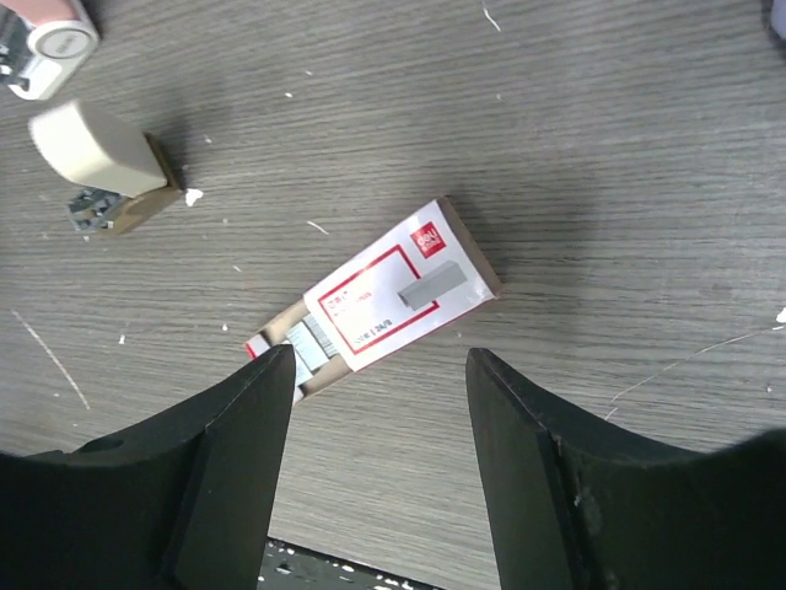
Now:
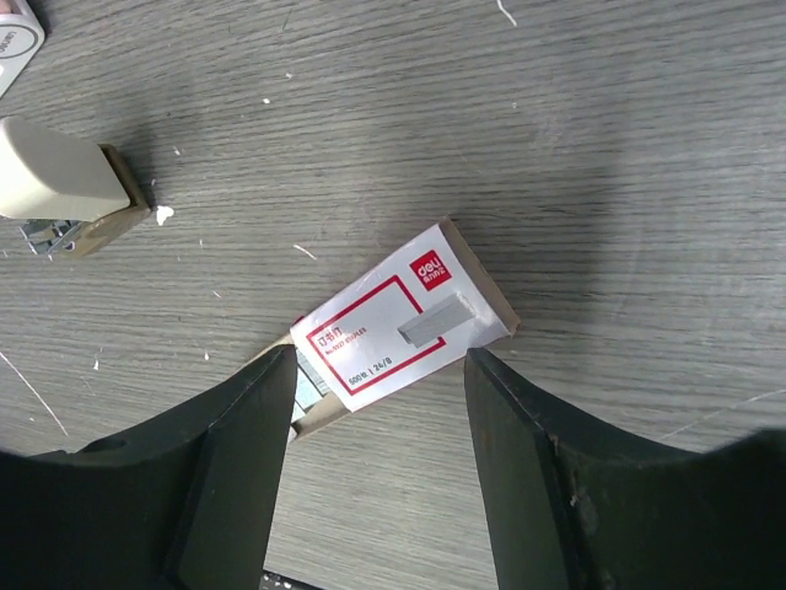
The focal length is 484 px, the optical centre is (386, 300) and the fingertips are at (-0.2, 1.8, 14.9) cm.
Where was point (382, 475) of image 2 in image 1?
[381, 435]
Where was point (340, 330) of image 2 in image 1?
[348, 293]
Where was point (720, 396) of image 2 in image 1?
[676, 349]
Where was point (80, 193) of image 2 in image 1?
[130, 166]
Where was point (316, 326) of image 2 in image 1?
[326, 290]
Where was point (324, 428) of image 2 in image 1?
[329, 389]
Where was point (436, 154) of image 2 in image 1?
[433, 139]
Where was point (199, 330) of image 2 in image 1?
[219, 302]
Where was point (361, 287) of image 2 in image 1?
[367, 255]
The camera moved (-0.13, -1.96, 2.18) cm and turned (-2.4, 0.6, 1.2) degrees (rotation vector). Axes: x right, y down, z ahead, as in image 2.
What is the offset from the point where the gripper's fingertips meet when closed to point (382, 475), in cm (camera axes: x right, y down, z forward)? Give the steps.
Same point in image 1: (381, 435)
Lens distortion: small
Without the rotation = (381, 435) rotated by (2.4, -0.6, -1.2) degrees = (379, 414)
Shift in y = 414 − 475 = -61 px
Pixels from centre = 414 − 300 = 114 px
Depth = (focal length × move down − pixels from centre × move ahead) ÷ shift = (484 × (-1.96) − 114 × 2.18) ÷ (-61) = (-948.64 − 248.52) ÷ (-61) = -1197.16 ÷ (-61) = 19.6 cm
Right of the camera = (x − centre x) × depth ÷ focal length = (382 − 386) × 19.6 ÷ 484 = -0.2 cm
Down from the camera = (y − centre y) × depth ÷ focal length = (475 − 300) × 19.6 ÷ 484 = 7.1 cm
Offset = (right, down, depth) − fingertips = (-0.2, 7.1, 19.6) − (-0.2, 1.8, 14.9) = (0.0, 5.3, 4.7) cm
Would closing now pinch that exact spot? no
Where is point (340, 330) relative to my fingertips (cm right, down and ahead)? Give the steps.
Same point in image 1: (348, 293)
Lens distortion: small
Without the rotation = (348, 293) rotated by (2.4, -0.6, -1.2) degrees = (342, 274)
Shift in y = 274 − 330 = -56 px
Pixels from centre = 274 − 300 = -26 px
Depth = (focal length × move down − pixels from centre × move ahead) ÷ shift = (484 × (-1.96) − (-26) × 2.18) ÷ (-56) = (-948.64 − (-56.68)) ÷ (-56) = -891.96 ÷ (-56) = 15.9 cm
Right of the camera = (x − centre x) × depth ÷ focal length = (340 − 386) × 15.9 ÷ 484 = -1.5 cm
Down from the camera = (y − centre y) × depth ÷ focal length = (330 − 300) × 15.9 ÷ 484 = 1.0 cm
Offset = (right, down, depth) − fingertips = (-1.5, 1.0, 15.9) − (-0.2, 1.8, 14.9) = (-1.3, -0.8, 1.0) cm
Would closing now pinch that exact spot? maybe
